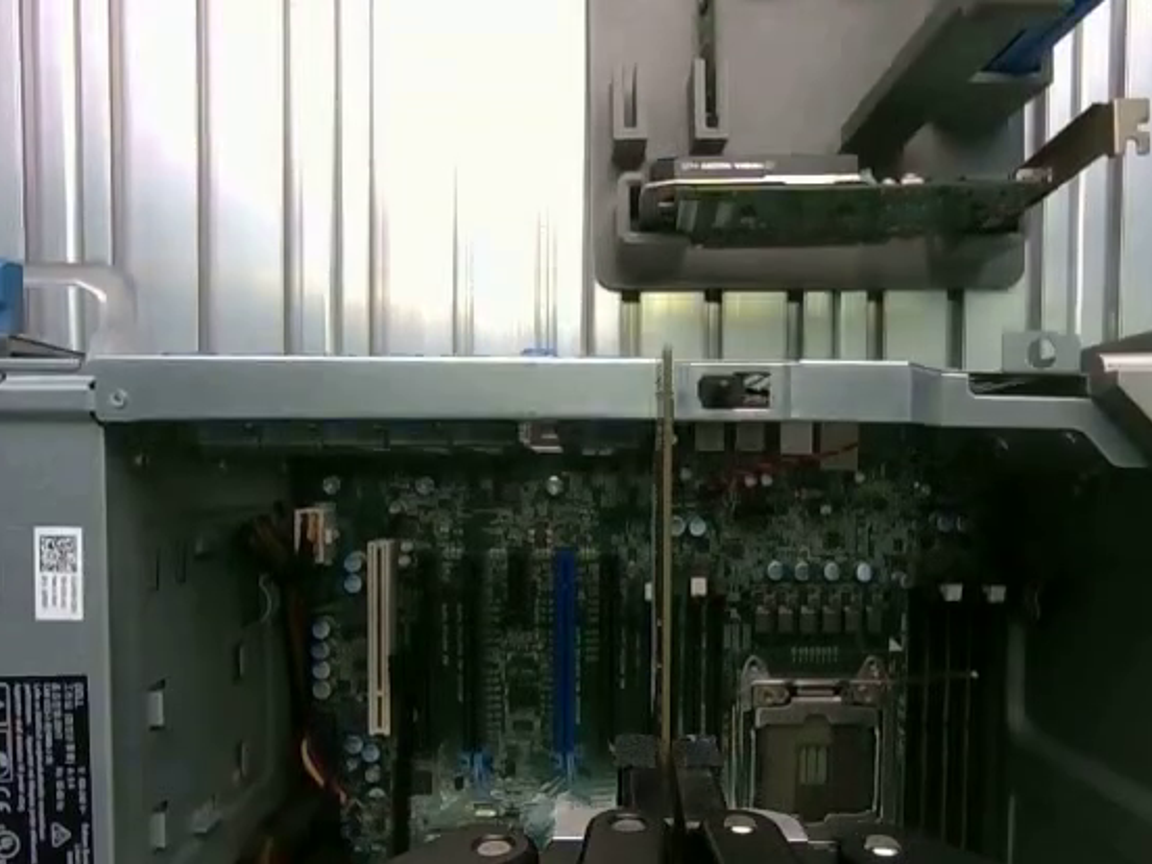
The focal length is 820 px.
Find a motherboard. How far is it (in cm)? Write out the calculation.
Position in the image: (487, 606)
Opposite edges: (310, 665), (906, 608)
Span in the image = √((906 − 310)² + (665 − 608)²) = 599 px
Actual span ≈ 27.5 cm
Depth = focal length × actual span / span in the image = 820 × 27.5 / 599 = 37.6 cm
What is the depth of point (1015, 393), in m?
0.248
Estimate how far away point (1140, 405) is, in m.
0.236
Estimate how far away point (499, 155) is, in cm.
38.6
